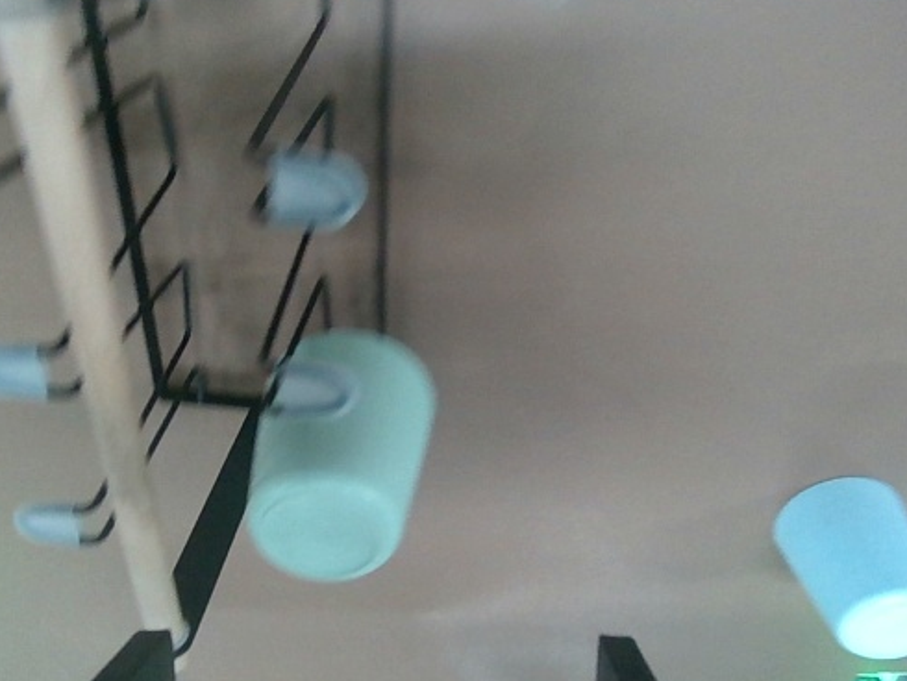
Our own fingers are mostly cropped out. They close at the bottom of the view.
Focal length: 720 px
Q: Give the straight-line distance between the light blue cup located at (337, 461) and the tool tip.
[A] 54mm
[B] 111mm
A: [B]
